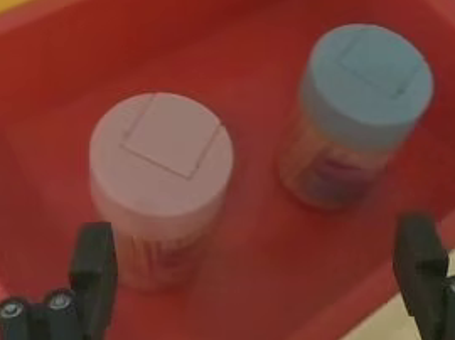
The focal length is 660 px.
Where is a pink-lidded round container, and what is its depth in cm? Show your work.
Position in the image: (160, 147)
Opposite edges: (91, 191), (224, 191)
Size in pixels = 224 − 91 = 133 px
True size ≈ 4.4 cm
Depth = focal length × true size ÷ size in pixels = 660 × 4.4 ÷ 133 = 21.8 cm
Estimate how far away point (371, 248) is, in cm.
30.2
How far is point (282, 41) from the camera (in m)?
0.36
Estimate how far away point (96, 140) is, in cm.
22.5
